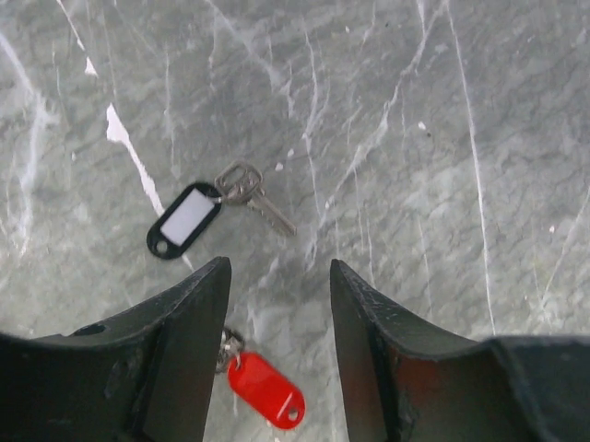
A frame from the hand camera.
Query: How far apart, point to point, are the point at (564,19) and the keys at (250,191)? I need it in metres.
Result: Approximately 0.246 m.
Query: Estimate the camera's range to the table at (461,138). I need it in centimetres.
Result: Approximately 22.6 cm.
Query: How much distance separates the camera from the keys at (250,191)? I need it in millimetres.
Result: Approximately 203 mm.
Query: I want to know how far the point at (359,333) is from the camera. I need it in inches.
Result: Approximately 3.1 in.
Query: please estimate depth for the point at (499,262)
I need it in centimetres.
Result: Approximately 22.2 cm.
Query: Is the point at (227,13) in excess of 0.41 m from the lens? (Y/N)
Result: N.
